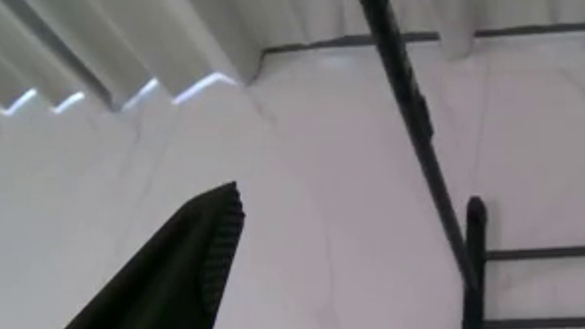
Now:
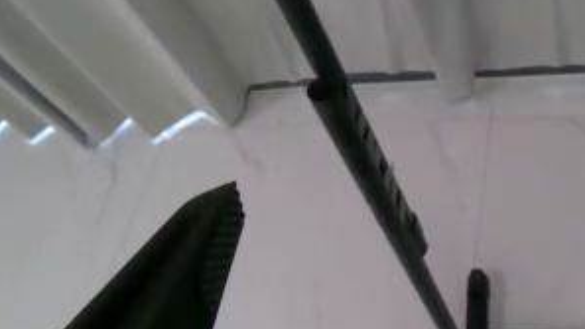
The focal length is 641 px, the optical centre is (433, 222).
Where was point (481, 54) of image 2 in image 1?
[480, 15]
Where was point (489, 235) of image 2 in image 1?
[486, 170]
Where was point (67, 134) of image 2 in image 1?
[94, 97]
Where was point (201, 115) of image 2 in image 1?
[219, 76]
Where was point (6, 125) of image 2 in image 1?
[34, 93]
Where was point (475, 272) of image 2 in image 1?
[474, 199]
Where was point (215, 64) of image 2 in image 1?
[235, 26]
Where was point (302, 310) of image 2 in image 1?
[315, 240]
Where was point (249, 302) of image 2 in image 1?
[266, 235]
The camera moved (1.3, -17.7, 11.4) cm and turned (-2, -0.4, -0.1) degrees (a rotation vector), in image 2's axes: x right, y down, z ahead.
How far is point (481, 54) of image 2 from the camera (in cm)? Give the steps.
Match in image 1: (480, 15)
Lens distortion: small
With the camera's turn undone = (480, 15) rotated by (2, 0.4, 0.1) degrees = (485, -10)
Parallax in y = -10 - 54 = -64 px
Pixels from centre = -10 - 222 = -232 px
Depth = (focal length * move down - pixels from centre * move ahead) / parallax = (641 * (-17.7) - (-232) * 11.4) / (-64) = (-11345.7 - (-2644.8)) / (-64) = -8700.9 / (-64) = 136.0 cm
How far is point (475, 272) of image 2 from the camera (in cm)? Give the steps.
Match in image 1: (474, 199)
Lens distortion: small
With the camera's turn undone = (474, 199) rotated by (2, 0.4, 0.1) degrees = (479, 177)
Parallax in y = 177 - 272 = -95 px
Pixels from centre = 177 - 222 = -45 px
Depth = (focal length * move down - pixels from centre * move ahead) / parallax = (641 * (-17.7) - (-45) * 11.4) / (-95) = (-11345.7 - (-513)) / (-95) = -10832.7 / (-95) = 114.0 cm
